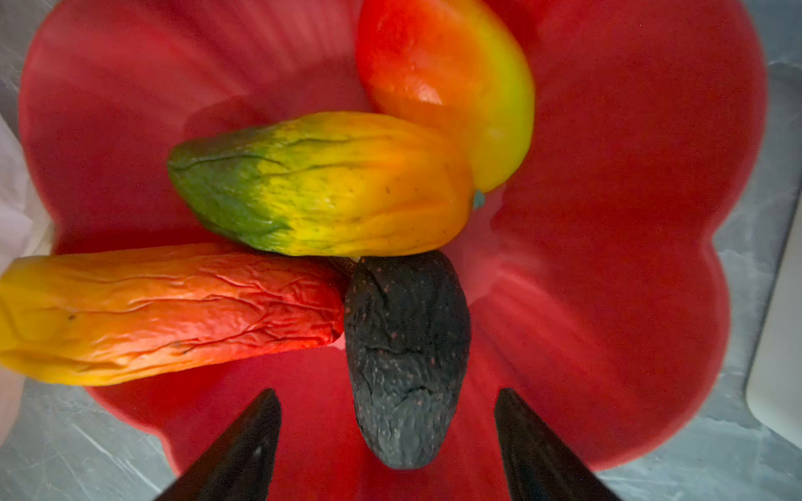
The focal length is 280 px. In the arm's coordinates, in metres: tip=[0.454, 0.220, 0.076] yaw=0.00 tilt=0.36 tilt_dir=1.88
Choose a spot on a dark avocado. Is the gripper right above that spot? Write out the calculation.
Dark avocado: pixel (405, 347)
Where the gripper would land: (388, 403)
Offset right in the picture ~ 0.006 m
Offset up in the picture ~ 0.017 m
Picture right, in the arm's axes = (cos(yaw), sin(yaw)) = (cos(0.00), sin(0.00)) = (1.000, 0.000)
Picture up, in the arm's axes = (-sin(yaw), cos(yaw)) = (0.000, 1.000)
Move = offset right * picture right + offset up * picture up = 0.006 * (1.000, 0.000) + 0.017 * (0.000, 1.000) = (0.006, 0.017) m
Target = tip + move = (0.454, 0.220) + (0.006, 0.017) = (0.460, 0.237) m
Length of the move = sqrt(0.006**2 + 0.017**2) = 0.018 m
Lined up (within 0.02 m)? 0.018 < 0.02, so yes
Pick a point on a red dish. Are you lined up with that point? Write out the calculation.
Red dish: pixel (628, 216)
Where the gripper would land: (388, 403)
Offset right in the picture ~ 0.085 m
Offset up in the picture ~ 0.058 m
Picture right, in the arm's axes = (cos(yaw), sin(yaw)) = (cos(0.00), sin(0.00)) = (1.000, 0.000)
Picture up, in the arm's axes = (-sin(yaw), cos(yaw)) = (0.000, 1.000)
Move = offset right * picture right + offset up * picture up = 0.085 * (1.000, 0.000) + 0.058 * (0.000, 1.000) = (0.085, 0.058) m
Target = tip + move = (0.454, 0.220) + (0.085, 0.058) = (0.539, 0.278) m
Length of the move = sqrt(0.085**2 + 0.058**2) = 0.103 m
Lined up (within 0.02 m)? 0.103 >= 0.02, so no
